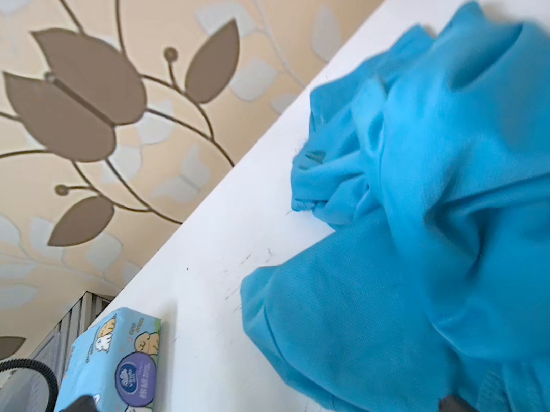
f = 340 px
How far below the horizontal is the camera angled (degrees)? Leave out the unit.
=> 36
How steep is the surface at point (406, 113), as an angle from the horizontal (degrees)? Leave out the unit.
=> 15
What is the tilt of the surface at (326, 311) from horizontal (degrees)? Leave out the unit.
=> 28
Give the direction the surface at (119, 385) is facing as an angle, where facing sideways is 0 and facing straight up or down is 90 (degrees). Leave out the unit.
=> 5
